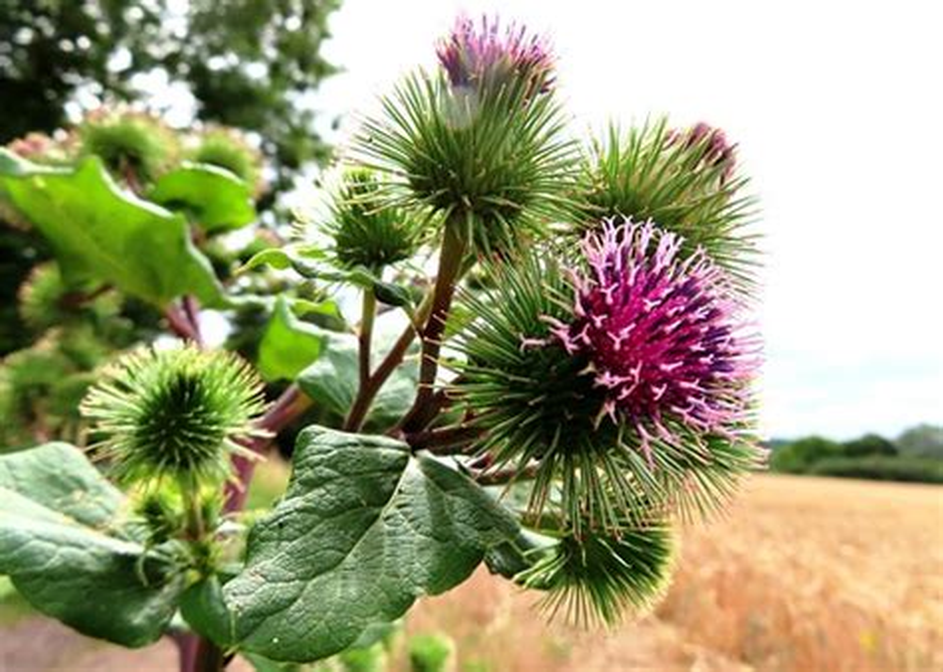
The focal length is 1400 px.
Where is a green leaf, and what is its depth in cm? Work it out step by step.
Location: (357, 545)
Opposite edges: (235, 617), (468, 480)
Span in the image = √((468 - 235)² + (617 - 480)²) = 270 px
Physical span ≈ 2.9 cm
Depth = focal length · physical span / span in the image = 1400 · 2.9 / 270 = 15.0 cm
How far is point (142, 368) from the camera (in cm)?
20.8
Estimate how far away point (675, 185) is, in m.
0.183
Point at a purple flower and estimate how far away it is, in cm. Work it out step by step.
Location: (659, 335)
Opposite edges: (599, 231), (721, 434)
Span in the image = √((721 - 599)² + (434 - 231)²) = 237 px
Physical span ≈ 2.7 cm
Depth = focal length · physical span / span in the image = 1400 · 2.7 / 237 = 15.9 cm
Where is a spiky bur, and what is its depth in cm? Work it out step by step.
Location: (615, 376)
Opposite edges: (488, 293), (751, 468)
Span in the image = √((751 - 488)² + (468 - 293)²) = 316 px
Physical span ≈ 3.7 cm
Depth = focal length · physical span / span in the image = 1400 · 3.7 / 316 = 16.4 cm
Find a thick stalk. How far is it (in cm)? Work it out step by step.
Location: (436, 327)
Opposite edges: (414, 430), (456, 223)
Span in the image = √((456 - 414)² + (430 - 223)²) = 211 px
Physical span ≈ 2.6 cm
Depth = focal length · physical span / span in the image = 1400 · 2.6 / 211 = 17.3 cm
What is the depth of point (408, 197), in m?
0.183
